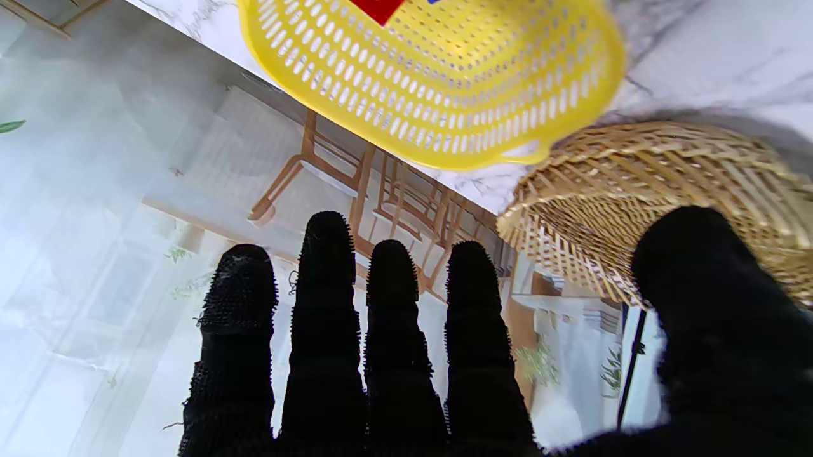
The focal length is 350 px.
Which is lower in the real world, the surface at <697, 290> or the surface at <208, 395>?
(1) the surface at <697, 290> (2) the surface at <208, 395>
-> 1
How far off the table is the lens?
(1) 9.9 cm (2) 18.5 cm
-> 2
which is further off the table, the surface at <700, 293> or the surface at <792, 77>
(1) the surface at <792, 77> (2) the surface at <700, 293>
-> 2
